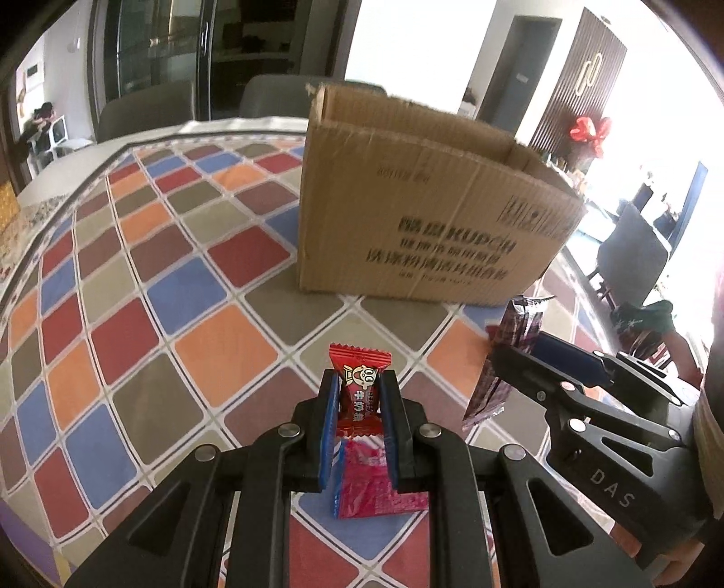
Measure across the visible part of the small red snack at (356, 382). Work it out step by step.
Actual span ~ 4.2 cm
Edges: (350, 437), (361, 347)
Apparent span = sqrt((361 - 350)**2 + (437 - 347)**2) = 91 px
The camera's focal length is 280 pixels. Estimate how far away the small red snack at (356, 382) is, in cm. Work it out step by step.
Depth = focal length * actual span / apparent span = 280 * 4.2 / 91 = 12.9 cm
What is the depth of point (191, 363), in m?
0.188
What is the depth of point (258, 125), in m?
0.496
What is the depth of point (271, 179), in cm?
35.5
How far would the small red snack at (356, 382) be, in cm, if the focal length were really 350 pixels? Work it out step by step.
Depth = focal length * actual span / apparent span = 350 * 4.2 / 91 = 16.2 cm
